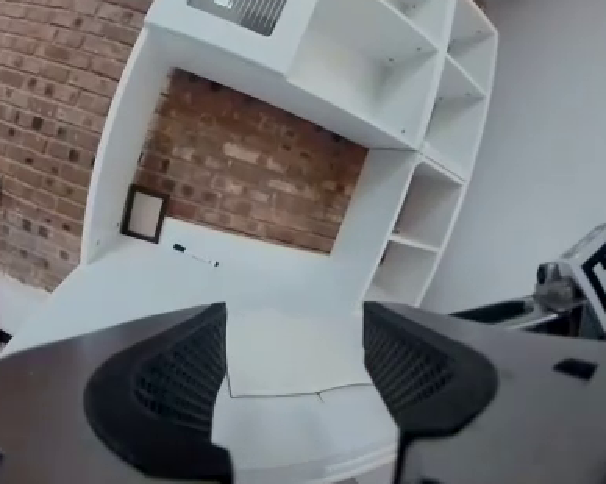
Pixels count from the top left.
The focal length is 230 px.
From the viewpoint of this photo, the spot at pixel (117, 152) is 0.414 metres away.
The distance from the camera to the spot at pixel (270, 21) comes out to 0.338 metres.
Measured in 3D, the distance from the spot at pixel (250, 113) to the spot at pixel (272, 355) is 0.685 metres.
